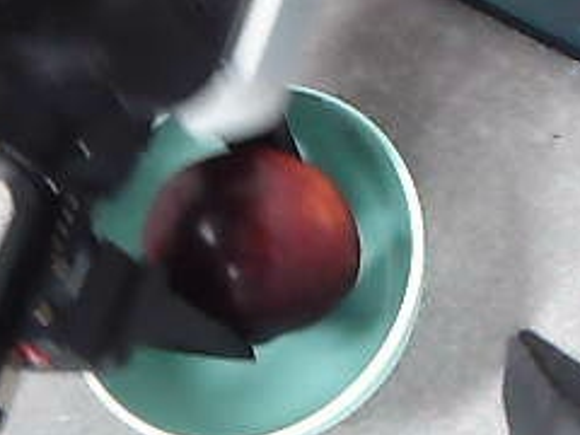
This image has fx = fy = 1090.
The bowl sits 338 mm from the camera.
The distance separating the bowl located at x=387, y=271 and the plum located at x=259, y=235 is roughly 54 mm.
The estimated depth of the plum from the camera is 307 mm.
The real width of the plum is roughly 62 mm.
